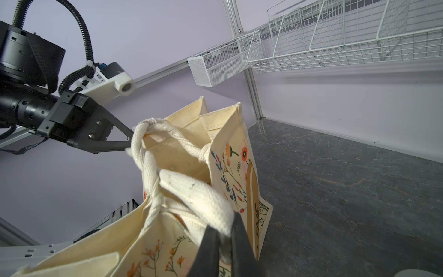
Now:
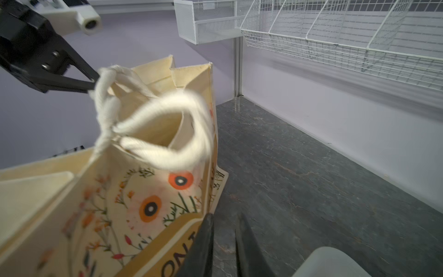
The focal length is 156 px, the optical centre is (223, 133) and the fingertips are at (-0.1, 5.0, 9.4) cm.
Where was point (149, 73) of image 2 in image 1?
[181, 118]
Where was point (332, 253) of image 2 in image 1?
[417, 275]
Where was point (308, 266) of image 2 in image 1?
out of view
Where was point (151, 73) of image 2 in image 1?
[183, 117]
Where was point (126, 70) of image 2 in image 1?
[159, 121]
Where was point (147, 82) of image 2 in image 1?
[179, 126]
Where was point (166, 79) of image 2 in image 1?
[197, 121]
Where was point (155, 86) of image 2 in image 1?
[187, 129]
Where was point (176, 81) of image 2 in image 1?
[206, 125]
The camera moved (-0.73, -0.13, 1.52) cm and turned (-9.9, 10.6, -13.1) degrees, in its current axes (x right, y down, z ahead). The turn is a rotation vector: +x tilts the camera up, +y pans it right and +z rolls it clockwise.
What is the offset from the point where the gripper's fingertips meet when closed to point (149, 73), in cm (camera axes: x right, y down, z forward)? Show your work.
Match in image 1: (181, 118)
Lens distortion: small
Corrected for the turn = (181, 118) rotated by (9.9, -10.6, 13.1) degrees = (154, 74)
Shift in x = 154 − 149 = 5 px, too small to triangulate
Estimated depth ≈ 27.4 cm
Right of the camera ≈ -13.2 cm
Down from the camera ≈ -9.9 cm
From the fingertips = (right, down, depth) − fingertips = (-13.2, -9.9, 27.4) − (-0.1, 5.0, 9.4) = (-13.1, -14.9, 18.0) cm
Would the fingertips close on that exact spot? no
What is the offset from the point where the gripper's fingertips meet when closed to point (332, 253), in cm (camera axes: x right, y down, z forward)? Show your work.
Match in image 1: (417, 275)
Lens distortion: small, but non-square pixels can throw off triangulation
Estimated depth ≈ 21.8 cm
Right of the camera ≈ 15.2 cm
Down from the camera ≈ 15.8 cm
From the fingertips = (right, down, depth) − fingertips = (15.2, 15.8, 21.8) − (-0.1, 5.0, 9.4) = (15.3, 10.8, 12.4) cm
Would the fingertips close on that exact spot? no
